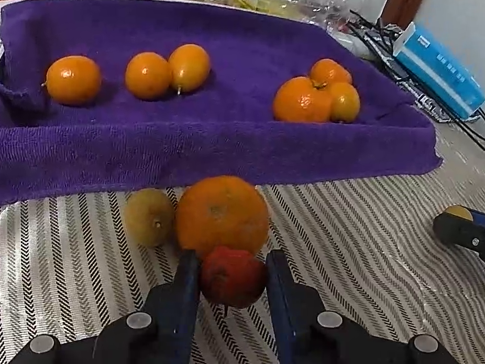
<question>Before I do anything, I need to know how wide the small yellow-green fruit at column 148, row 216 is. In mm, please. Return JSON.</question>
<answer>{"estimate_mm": 23}</answer>
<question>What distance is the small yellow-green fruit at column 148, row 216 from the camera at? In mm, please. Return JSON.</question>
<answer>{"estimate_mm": 134}</answer>
